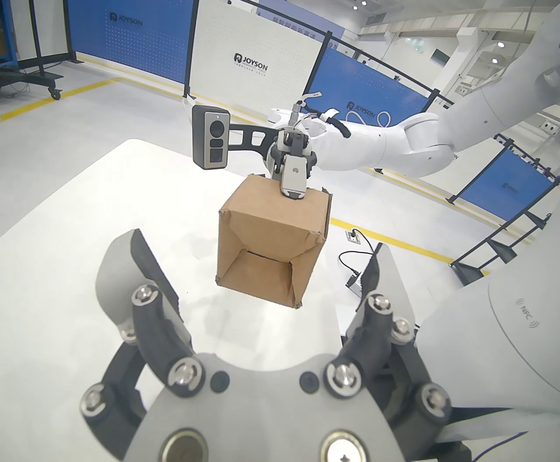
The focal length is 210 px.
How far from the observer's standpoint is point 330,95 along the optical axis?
2.53 metres

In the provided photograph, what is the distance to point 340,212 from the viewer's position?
6.475ft

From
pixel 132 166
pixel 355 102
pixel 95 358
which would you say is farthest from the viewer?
pixel 355 102

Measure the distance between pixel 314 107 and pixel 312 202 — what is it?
300.1cm

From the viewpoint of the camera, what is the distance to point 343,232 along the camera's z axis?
1.76 metres

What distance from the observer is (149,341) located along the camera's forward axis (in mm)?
64

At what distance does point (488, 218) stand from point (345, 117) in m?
3.00

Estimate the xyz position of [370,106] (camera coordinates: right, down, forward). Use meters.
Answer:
(1.307, -1.625, 2.564)

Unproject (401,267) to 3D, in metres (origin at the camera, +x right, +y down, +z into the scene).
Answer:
(1.114, 0.263, 1.701)

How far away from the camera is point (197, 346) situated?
297 mm

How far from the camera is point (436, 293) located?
1620 millimetres

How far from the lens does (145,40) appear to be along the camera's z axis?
225.1 centimetres

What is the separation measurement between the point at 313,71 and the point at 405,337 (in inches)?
119.90

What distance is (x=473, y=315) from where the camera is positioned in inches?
11.89

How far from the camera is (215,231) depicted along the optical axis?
459 mm

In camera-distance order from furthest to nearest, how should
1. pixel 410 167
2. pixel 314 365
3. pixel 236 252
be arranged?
pixel 410 167 > pixel 236 252 > pixel 314 365

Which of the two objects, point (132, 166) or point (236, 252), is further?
point (132, 166)

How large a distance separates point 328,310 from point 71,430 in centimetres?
41.3

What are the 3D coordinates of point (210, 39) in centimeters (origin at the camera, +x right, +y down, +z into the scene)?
(-64.1, -220.4, 222.6)

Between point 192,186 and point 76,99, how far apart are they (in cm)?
230.1

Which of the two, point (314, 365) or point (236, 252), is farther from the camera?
point (236, 252)

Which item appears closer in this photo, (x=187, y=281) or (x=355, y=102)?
(x=187, y=281)

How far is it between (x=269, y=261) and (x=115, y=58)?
366.1 centimetres
